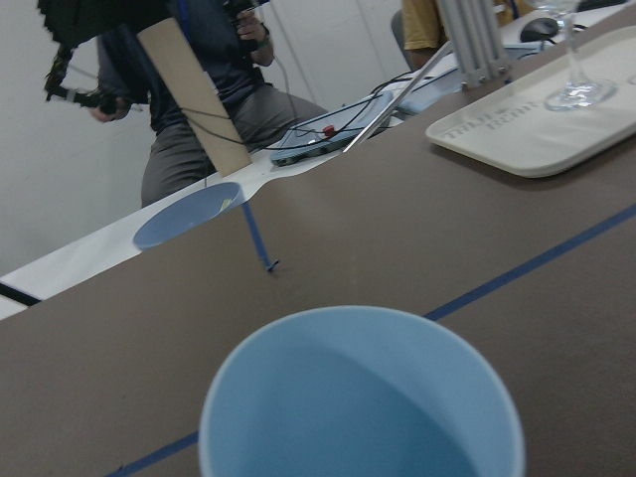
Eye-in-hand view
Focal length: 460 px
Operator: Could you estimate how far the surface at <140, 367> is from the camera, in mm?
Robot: Maybe 327 mm.
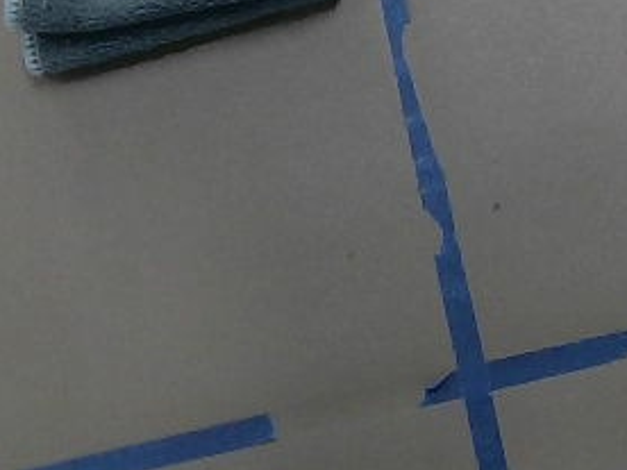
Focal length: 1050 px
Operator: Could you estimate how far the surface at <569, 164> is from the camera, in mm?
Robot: Maybe 365 mm.
